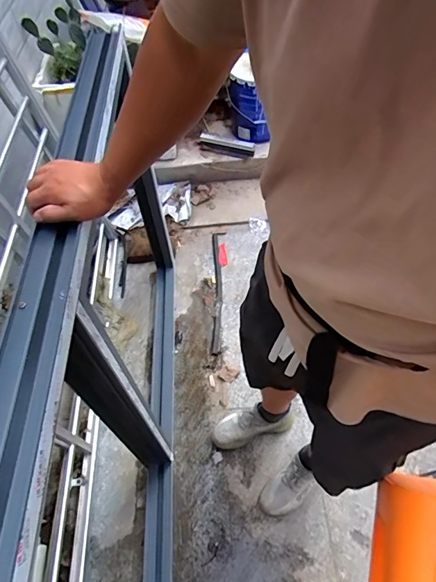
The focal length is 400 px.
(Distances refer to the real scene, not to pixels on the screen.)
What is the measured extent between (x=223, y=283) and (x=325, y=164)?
1.460 meters

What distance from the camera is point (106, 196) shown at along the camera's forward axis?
59.5 cm

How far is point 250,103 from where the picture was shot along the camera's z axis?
1950mm

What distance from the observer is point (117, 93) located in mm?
908

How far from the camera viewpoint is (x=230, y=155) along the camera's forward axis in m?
2.042

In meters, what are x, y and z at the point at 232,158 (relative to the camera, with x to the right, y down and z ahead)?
(0.077, -0.685, 2.048)

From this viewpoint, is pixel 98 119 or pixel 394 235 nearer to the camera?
pixel 394 235

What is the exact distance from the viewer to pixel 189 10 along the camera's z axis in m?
0.358

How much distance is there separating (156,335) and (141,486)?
0.559 m

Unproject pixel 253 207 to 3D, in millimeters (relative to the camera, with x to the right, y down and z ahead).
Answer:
(177, -423, 1998)

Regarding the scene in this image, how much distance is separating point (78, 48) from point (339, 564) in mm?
2347

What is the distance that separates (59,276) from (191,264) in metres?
1.268

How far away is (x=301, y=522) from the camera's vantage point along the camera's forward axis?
122.0 cm

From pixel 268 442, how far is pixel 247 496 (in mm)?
180

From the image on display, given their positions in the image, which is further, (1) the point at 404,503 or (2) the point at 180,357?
(2) the point at 180,357

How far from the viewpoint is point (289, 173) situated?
0.345 metres

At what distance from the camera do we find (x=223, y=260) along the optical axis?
1839 millimetres

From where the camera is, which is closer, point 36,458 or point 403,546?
point 36,458

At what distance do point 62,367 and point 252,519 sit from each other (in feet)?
3.317

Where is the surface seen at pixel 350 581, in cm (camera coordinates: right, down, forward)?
(37.9, 83.4, 113.5)

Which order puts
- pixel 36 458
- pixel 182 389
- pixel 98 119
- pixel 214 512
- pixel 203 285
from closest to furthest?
1. pixel 36 458
2. pixel 98 119
3. pixel 214 512
4. pixel 182 389
5. pixel 203 285

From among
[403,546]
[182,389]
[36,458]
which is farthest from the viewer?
[182,389]

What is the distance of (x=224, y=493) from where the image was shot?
1.276 meters
